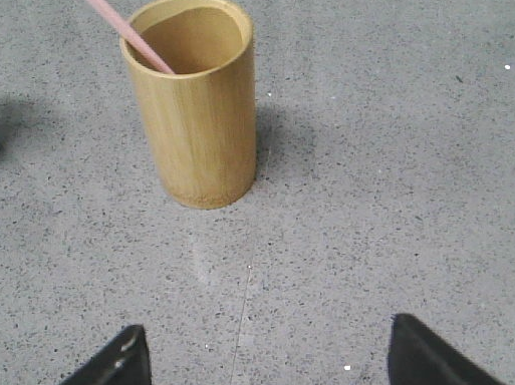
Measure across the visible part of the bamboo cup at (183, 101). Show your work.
Actual span ~ 7.4 cm
Opposite edges: (138, 103), (254, 99)
Span in the image = sqrt((254 - 138)**2 + (103 - 99)**2) = 116 px
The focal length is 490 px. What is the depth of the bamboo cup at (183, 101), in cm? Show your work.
Distance from the camera = focal length * actual span / span in the image = 490 * 7.4 / 116 = 31.3 cm
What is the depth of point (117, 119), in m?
0.437
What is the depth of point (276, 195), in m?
0.392
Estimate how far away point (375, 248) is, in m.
0.366
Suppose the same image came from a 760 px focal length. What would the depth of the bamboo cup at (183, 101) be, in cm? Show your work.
Distance from the camera = focal length * actual span / span in the image = 760 * 7.4 / 116 = 48.5 cm
